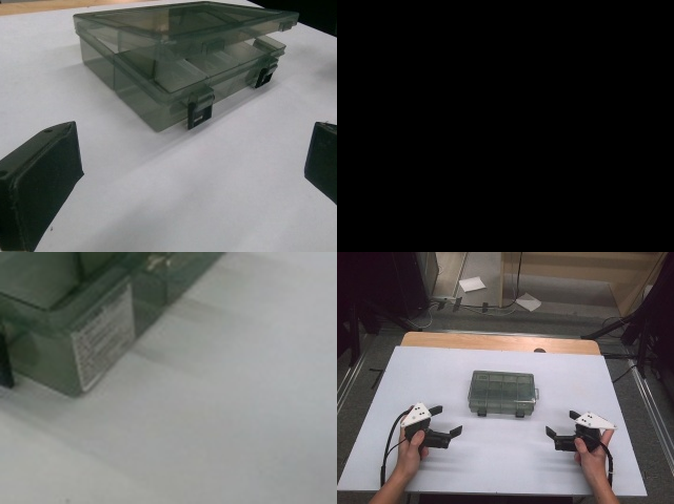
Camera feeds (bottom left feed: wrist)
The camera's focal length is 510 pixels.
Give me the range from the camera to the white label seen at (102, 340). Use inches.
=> Roughly 7.5 in.
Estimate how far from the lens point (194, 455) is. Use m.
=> Maybe 0.172 m.
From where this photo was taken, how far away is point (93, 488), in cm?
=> Point (93, 488) sits about 16.2 cm away.
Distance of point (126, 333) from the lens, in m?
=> The camera is 0.206 m from point (126, 333).
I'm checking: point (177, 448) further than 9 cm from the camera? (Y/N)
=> Y
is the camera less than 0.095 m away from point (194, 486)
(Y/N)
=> N
